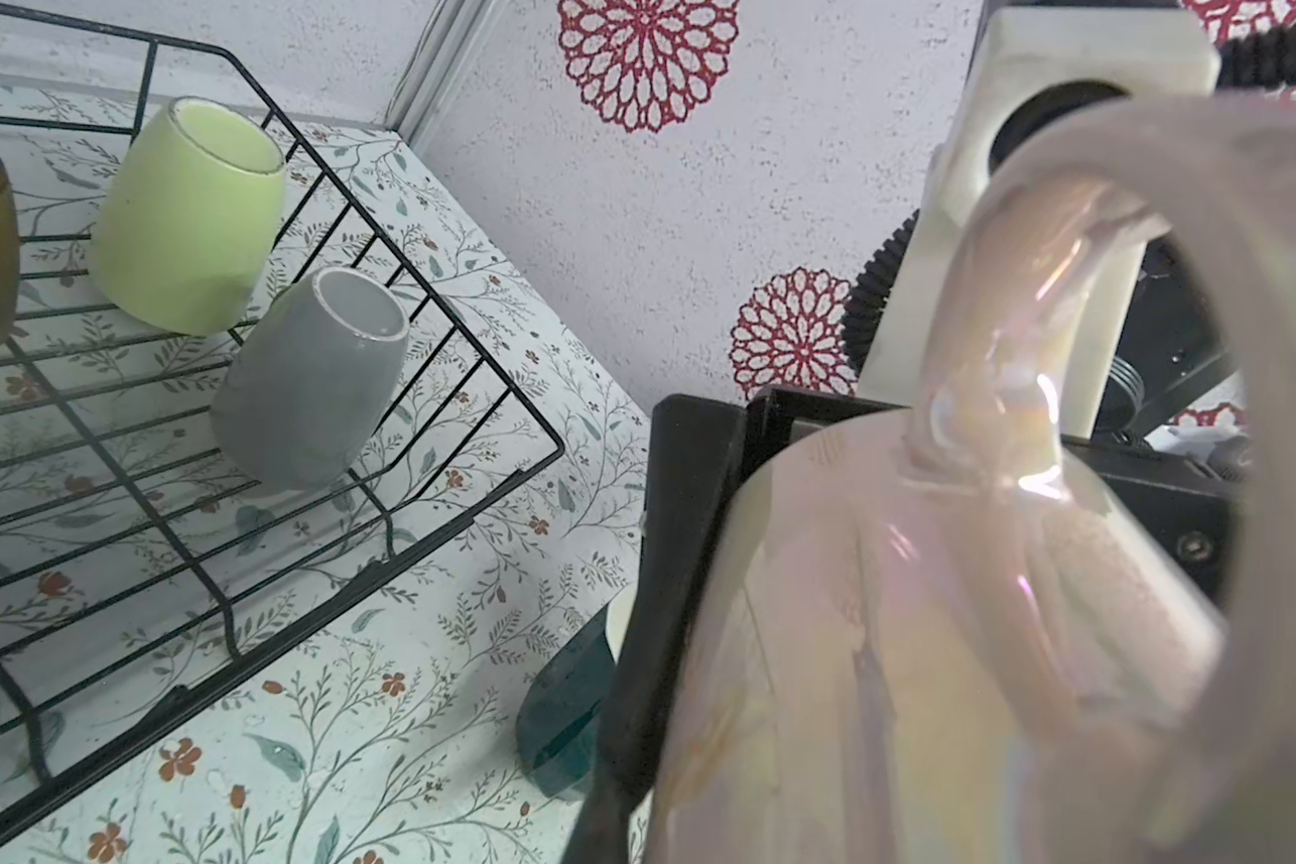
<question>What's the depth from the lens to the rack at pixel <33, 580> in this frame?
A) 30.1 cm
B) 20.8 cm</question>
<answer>A) 30.1 cm</answer>
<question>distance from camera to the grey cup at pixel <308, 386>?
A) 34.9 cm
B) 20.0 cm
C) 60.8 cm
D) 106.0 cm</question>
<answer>A) 34.9 cm</answer>
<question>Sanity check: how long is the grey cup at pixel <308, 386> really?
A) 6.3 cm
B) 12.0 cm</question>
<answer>B) 12.0 cm</answer>
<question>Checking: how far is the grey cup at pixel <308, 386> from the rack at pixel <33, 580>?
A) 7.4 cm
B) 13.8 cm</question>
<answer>B) 13.8 cm</answer>
